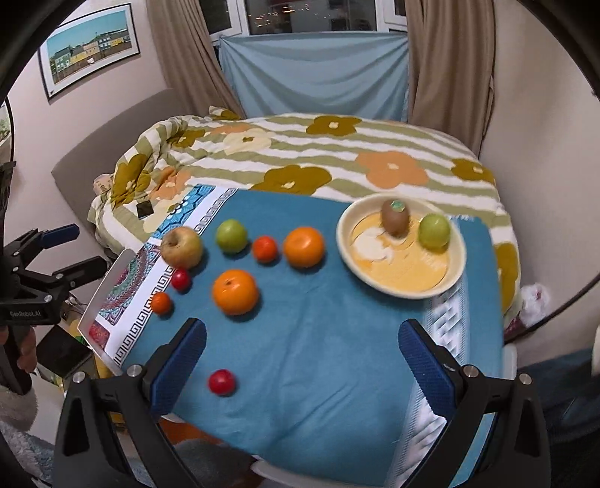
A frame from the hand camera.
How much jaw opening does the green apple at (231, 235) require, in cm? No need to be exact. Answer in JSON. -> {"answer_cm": 5}
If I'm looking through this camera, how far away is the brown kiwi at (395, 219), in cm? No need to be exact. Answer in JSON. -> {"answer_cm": 33}
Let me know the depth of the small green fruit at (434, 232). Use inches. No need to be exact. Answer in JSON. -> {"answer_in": 12}
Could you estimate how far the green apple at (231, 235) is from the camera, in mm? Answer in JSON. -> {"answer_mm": 333}
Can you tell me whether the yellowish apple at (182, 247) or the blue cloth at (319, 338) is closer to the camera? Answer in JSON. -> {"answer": "blue cloth"}
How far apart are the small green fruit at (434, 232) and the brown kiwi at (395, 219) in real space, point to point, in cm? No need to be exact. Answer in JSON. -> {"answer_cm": 6}
